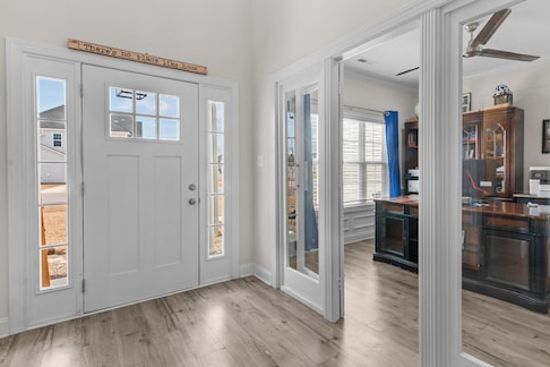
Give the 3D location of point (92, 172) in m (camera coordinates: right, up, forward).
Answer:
(-1.56, 0.10, 2.96)

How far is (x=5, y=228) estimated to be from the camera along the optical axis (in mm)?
2680

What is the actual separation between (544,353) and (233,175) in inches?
117

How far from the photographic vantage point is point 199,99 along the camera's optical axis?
3.41 m

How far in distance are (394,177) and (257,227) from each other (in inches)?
124

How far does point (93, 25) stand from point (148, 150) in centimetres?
116

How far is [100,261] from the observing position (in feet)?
9.94

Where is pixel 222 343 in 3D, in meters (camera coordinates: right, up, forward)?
(-0.36, -1.14, 2.40)

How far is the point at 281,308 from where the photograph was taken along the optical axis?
290cm

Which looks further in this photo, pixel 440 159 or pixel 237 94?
pixel 237 94

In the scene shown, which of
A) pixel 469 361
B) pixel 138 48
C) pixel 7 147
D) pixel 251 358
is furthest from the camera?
pixel 138 48

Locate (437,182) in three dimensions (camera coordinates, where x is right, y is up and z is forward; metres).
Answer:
(0.92, 0.00, 1.71)

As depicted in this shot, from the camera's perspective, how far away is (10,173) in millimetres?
2652

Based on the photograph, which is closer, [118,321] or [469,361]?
[469,361]

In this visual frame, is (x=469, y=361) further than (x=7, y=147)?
No

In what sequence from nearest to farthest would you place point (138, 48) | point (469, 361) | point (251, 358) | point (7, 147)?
1. point (469, 361)
2. point (251, 358)
3. point (7, 147)
4. point (138, 48)

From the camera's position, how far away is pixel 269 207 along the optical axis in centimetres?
346

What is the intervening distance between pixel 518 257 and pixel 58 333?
324 centimetres

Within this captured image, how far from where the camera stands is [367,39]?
7.06ft

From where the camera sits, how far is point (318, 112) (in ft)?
8.82

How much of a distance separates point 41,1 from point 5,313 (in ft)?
8.03

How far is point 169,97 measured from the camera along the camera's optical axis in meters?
3.28

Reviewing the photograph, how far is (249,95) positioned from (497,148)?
107 inches
